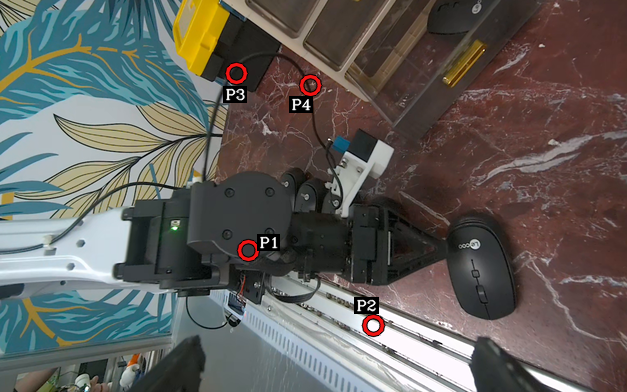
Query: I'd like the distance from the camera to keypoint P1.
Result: 18.9 centimeters
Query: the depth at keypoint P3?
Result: 66.0 centimeters
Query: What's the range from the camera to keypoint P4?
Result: 55.5 centimeters
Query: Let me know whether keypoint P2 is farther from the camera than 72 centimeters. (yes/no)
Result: No
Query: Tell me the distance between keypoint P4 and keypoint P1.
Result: 44.0 centimeters
